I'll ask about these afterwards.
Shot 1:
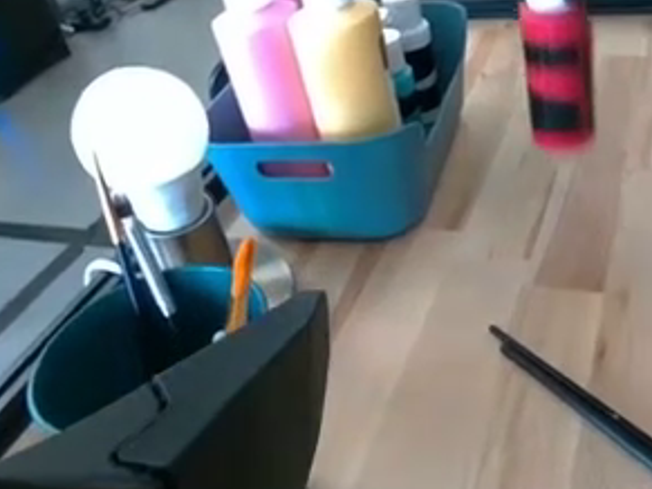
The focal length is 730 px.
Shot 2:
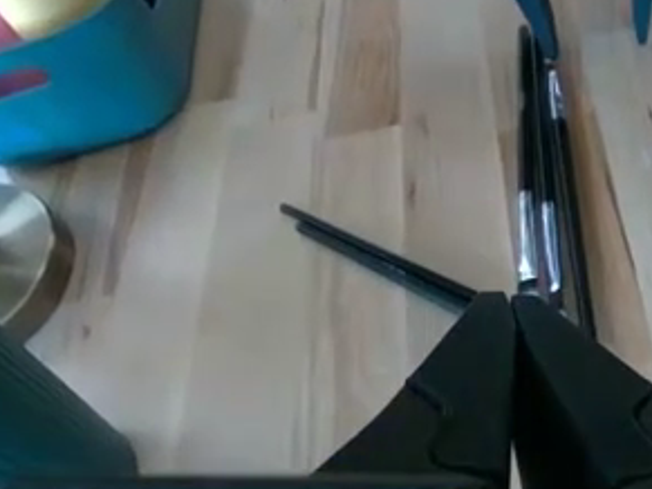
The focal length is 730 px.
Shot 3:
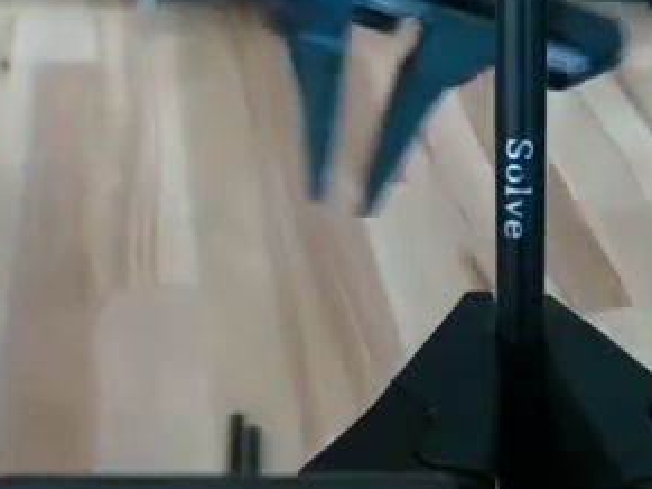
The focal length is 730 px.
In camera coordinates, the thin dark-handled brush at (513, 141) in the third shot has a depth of 3.3in.
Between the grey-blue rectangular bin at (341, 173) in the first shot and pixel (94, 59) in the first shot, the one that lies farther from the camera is pixel (94, 59) in the first shot.
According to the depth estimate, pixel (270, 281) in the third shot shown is 14.1in from the camera.
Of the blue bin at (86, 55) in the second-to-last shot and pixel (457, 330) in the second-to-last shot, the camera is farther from the blue bin at (86, 55) in the second-to-last shot.
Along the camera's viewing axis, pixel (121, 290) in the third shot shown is 13.7in out.
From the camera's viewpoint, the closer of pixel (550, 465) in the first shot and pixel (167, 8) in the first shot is pixel (550, 465) in the first shot.
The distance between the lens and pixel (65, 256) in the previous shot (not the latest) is 14.2in.
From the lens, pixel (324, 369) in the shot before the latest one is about 11.0in away.
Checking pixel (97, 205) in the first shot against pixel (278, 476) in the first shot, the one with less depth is pixel (278, 476) in the first shot.
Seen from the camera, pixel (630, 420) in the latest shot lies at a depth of 2.5in.
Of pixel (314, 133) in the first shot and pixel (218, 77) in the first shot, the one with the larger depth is pixel (218, 77) in the first shot.
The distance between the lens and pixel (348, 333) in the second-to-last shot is 11.2in.
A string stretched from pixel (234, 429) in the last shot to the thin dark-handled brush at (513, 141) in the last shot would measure 9.8in.
